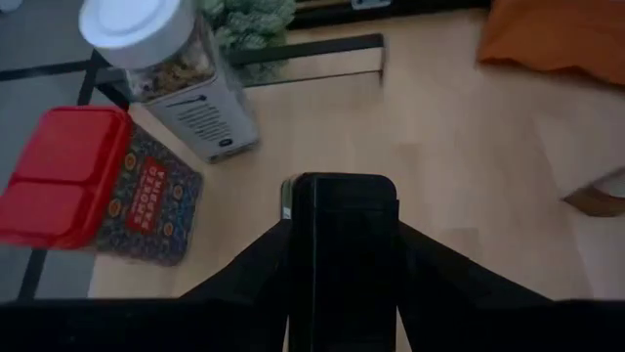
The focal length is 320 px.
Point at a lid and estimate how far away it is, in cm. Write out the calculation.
Pixel: (55, 197)
Opposite edges: (38, 246), (86, 107)
Size in the image = √((86 - 38)² + (246 - 107)²) = 147 px
True size ≈ 6.1 cm
Depth = focal length · true size / size in the image = 320 · 6.1 / 147 = 13.3 cm
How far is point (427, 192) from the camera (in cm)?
33.3
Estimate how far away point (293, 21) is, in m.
0.442
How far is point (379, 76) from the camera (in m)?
0.221
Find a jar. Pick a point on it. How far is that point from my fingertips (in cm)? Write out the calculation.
Where the fingertips would meet: pixel (343, 234), depth ≈ 11.0 cm
Jar: pixel (150, 34), depth ≈ 12.3 cm
Forward = object depth - fingertip depth = 12.3 - 11.0 = 1.3 cm
Right of the fingertips ≈ -7.4 cm
Down from the fingertips ≈ -7.5 cm
Straight-line distance = √(forward² + right² + down²) = √(1.3² + (-7.4)² + (-7.5)²) = 10.6 cm
